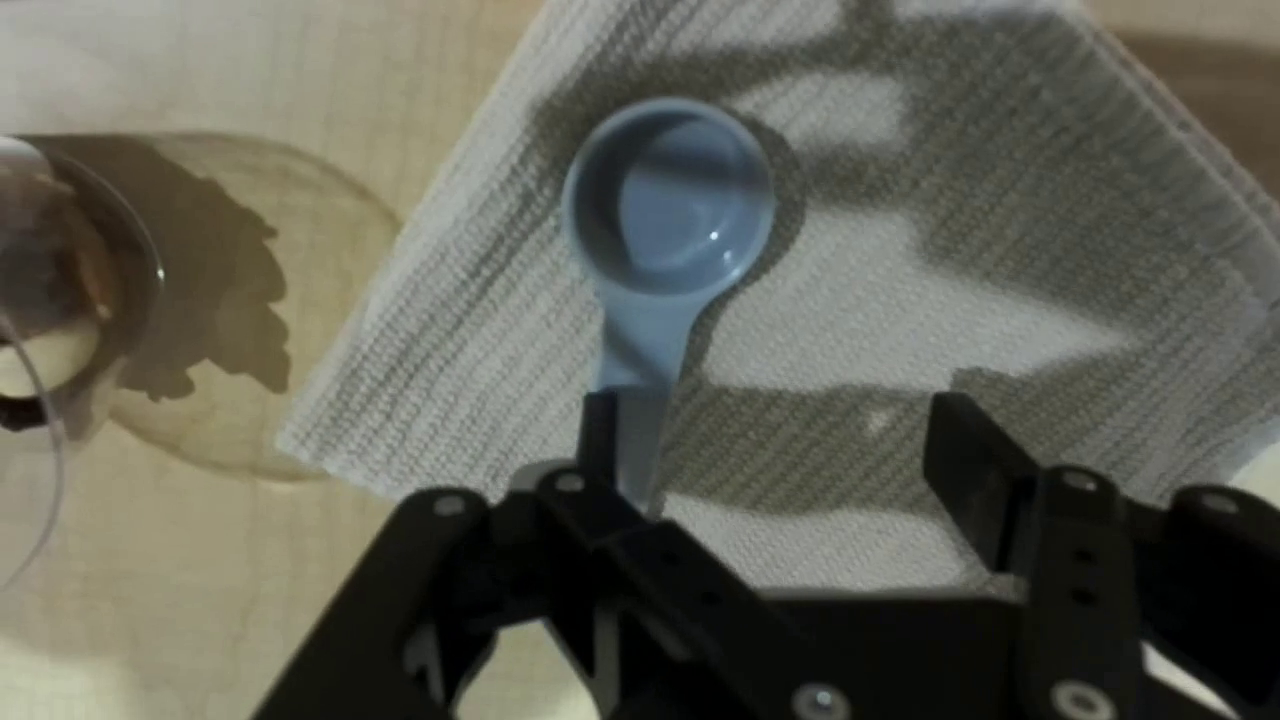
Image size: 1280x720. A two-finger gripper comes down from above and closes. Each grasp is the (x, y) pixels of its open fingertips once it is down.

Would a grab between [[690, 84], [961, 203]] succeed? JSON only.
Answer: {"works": false, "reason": "finger_hits_object"}

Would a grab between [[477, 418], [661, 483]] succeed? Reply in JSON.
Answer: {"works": false, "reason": "misses"}

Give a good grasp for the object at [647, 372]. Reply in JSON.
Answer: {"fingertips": [[496, 171], [750, 299]]}

